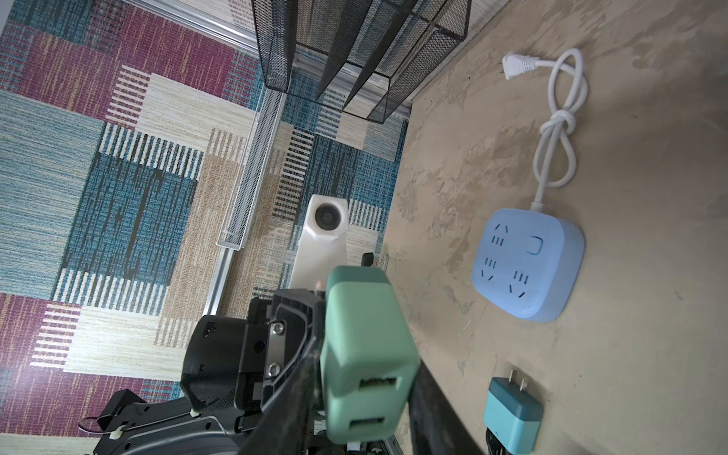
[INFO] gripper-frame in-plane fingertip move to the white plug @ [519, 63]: Right: 20.5 cm, up: 11.5 cm.
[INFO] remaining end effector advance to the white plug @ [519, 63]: 32.5 cm.
